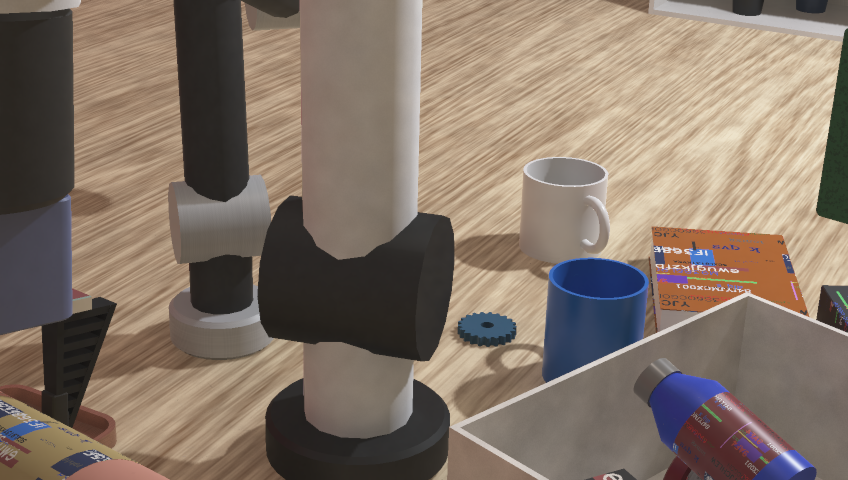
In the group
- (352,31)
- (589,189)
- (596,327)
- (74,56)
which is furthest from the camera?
(74,56)

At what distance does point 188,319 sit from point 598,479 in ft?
1.79

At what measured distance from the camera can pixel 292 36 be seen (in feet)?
6.87

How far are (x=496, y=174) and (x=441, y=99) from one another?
284 mm

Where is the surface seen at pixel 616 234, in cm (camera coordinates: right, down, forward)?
(19.8, -0.6, 141.5)

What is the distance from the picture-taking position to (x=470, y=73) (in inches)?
76.24

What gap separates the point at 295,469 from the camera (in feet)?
3.17

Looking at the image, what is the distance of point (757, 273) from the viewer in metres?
1.25

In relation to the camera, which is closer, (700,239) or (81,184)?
(700,239)

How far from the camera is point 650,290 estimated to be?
50.88 inches

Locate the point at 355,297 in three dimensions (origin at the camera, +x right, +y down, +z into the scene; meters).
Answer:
(-0.046, 0.038, 0.914)

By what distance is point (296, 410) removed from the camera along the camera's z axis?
1.00 m

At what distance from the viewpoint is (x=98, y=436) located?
1003mm

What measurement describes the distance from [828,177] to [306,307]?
421 millimetres

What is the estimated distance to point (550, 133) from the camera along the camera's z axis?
1705 mm

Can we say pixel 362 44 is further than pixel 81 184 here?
No

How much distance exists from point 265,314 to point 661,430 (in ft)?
0.92
